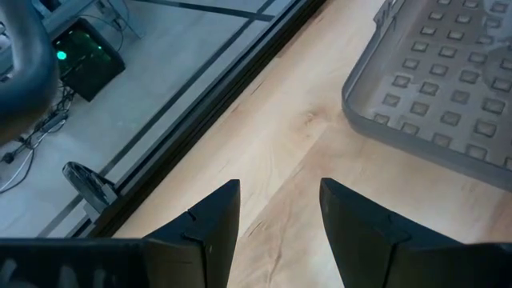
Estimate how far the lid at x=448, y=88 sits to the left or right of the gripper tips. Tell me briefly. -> Probably 114 mm right.
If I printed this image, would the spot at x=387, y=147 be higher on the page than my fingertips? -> Yes.
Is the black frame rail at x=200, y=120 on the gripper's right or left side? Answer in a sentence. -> For the black frame rail at x=200, y=120, it's left.
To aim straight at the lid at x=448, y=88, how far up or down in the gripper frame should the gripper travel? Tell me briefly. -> Roughly 34 mm up.
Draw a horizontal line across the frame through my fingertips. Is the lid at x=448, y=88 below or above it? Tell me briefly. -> The lid at x=448, y=88 appears above the fingertips in the frame.
